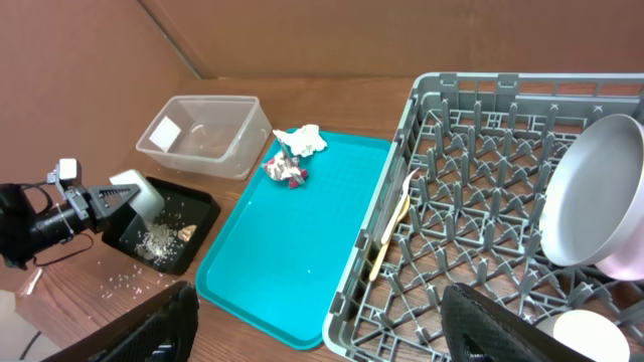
> Along the gripper's pointing direction, would the pale-yellow utensil @ x=374, y=273 lie beyond a 7 inches advance? Return a boolean.
true
> Estimate how far the pale-yellow utensil @ x=374, y=273 sits to the left or right of the gripper tips. (in inches)
3.3 right
